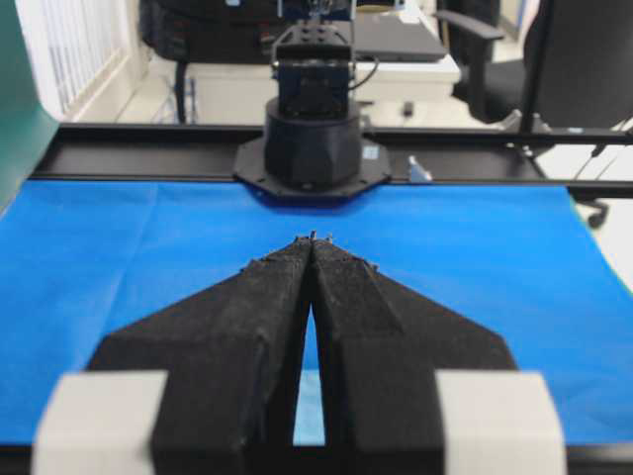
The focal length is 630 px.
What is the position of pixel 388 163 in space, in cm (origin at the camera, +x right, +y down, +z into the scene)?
(11.2, -9.4, 85.2)

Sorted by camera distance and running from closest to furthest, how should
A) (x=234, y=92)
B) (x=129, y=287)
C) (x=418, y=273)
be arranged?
(x=129, y=287), (x=418, y=273), (x=234, y=92)

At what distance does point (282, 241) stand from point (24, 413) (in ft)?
2.003

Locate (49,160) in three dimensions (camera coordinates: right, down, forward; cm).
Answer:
(-36.0, -10.2, 88.6)

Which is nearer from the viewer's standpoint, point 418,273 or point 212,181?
point 418,273

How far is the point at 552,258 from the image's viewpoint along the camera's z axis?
67.4cm

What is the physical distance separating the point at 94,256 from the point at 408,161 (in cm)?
43.4

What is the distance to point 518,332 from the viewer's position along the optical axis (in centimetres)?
11.0

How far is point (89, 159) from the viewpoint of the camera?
2.921ft

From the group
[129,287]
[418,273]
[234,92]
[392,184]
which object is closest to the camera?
[129,287]

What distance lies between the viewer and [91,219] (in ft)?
2.453

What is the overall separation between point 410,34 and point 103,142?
89.8 centimetres

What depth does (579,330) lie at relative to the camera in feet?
0.322

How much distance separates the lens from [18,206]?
30.52 inches

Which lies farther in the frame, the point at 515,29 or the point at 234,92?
the point at 515,29

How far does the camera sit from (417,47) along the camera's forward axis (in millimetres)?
1442

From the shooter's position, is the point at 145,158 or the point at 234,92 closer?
the point at 145,158

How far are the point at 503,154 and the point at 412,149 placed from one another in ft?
0.431

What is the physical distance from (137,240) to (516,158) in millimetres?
544

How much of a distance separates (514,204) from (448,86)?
676 mm

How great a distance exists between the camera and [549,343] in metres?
0.098

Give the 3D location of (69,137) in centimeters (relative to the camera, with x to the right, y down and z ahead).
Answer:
(-36.0, -14.7, 96.1)

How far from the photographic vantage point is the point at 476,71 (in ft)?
5.895
